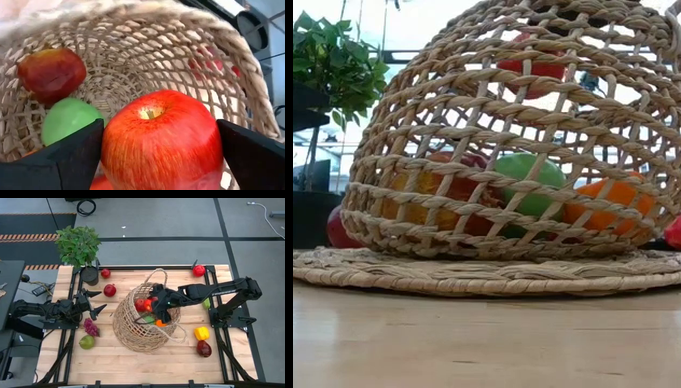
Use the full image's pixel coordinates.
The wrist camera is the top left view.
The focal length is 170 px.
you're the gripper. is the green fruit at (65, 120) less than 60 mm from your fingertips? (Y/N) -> N.
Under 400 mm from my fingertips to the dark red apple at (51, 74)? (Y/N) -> Y.
